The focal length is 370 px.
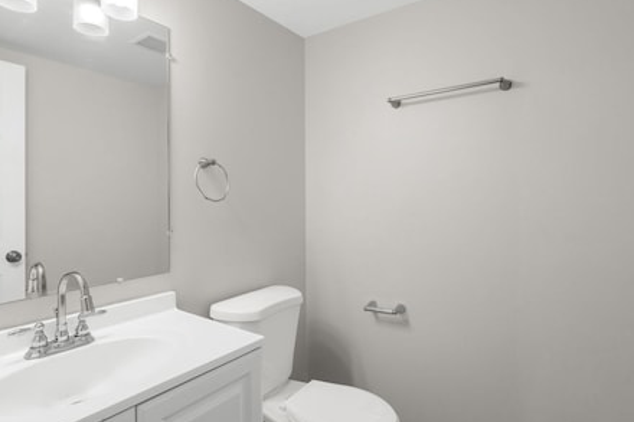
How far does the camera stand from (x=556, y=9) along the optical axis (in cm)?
147

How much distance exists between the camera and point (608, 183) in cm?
139

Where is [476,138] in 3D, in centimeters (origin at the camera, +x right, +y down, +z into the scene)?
(73, -33, 166)

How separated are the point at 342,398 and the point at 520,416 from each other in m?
0.78

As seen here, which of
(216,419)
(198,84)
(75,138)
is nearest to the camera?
(216,419)

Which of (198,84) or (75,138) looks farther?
(198,84)

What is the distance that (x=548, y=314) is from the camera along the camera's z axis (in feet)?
4.98

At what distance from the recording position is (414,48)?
5.99ft

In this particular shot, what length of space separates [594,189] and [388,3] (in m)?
1.28

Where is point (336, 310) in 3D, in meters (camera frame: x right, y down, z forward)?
(0.11, 0.57, 2.12)

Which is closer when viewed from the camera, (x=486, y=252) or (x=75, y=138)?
(x=75, y=138)

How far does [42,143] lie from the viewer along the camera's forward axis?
46.9 inches

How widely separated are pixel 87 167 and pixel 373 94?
137 centimetres

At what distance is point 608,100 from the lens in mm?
1379

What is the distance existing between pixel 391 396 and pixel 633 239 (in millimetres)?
1306

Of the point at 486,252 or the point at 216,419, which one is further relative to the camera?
the point at 486,252

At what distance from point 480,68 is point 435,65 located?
212mm

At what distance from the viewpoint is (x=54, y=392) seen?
1084 millimetres

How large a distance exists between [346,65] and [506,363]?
1.69 meters

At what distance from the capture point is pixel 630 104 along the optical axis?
52.8 inches

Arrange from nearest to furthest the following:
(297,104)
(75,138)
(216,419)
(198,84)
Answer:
(216,419), (75,138), (198,84), (297,104)

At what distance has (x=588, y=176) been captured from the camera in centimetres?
142

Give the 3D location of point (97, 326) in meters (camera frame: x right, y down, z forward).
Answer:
(-0.75, 0.39, 1.28)
